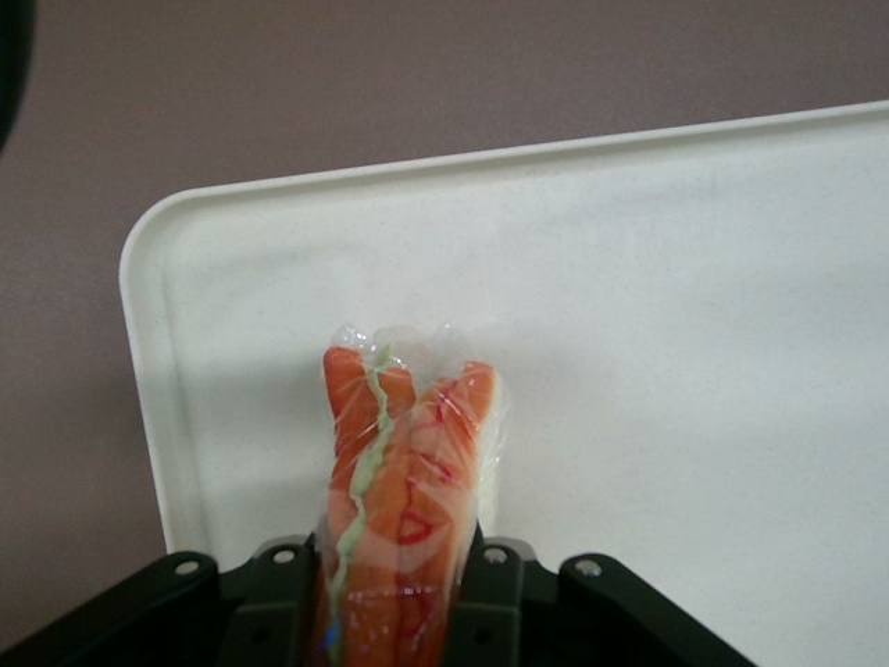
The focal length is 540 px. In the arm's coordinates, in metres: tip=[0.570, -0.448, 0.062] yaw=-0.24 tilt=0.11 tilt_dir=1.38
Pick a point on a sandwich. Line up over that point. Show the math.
Sandwich: at (403, 488)
Going straight down, the gripper lands at: (419, 460)
Gap right in the image ≈ 0.003 m
Gap up in the image ≈ 0.022 m (as if seen from straight overhead; perspective puts the point's pixel below the landing spot)
Image right, in the arm's axes = (cos(yaw), sin(yaw)) = (cos(-0.24), sin(-0.24)) = (0.971, -0.238)
Image up, in the arm's axes = (-sin(yaw), cos(yaw)) = (0.238, 0.971)
Move = gap right × image right + gap up × image up = 0.003 × (0.971, -0.238) + 0.022 × (0.238, 0.971) = (0.008, 0.021) m
New position = tip + move = (0.570, -0.448) + (0.008, 0.021) = (0.578, -0.427) m
Distance to move = √(0.008² + 0.021²) = 0.022 m
Already lined up (within 0.02 m)? 0.022 ≥ 0.02, so no
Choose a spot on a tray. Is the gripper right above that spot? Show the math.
Tray: at (695, 348)
Going straight down, the gripper lands at: (419, 460)
Gap right in the image ≈ 0.113 m
Gap up in the image ≈ 0.045 m
Image right, in the arm's axes = (cos(yaw), sin(yaw)) = (cos(-0.24), sin(-0.24)) = (0.971, -0.238)
Image up, in the arm's axes = (-sin(yaw), cos(yaw)) = (0.238, 0.971)
Move = gap right × image right + gap up × image up = 0.113 × (0.971, -0.238) + 0.045 × (0.238, 0.971) = (0.120, 0.017) m
New position = tip + move = (0.570, -0.448) + (0.120, 0.017) = (0.690, -0.431) m
Distance to move = √(0.120² + 0.017²) = 0.121 m
Lined up (within 0.02 m)? 0.121 ≥ 0.02, so no
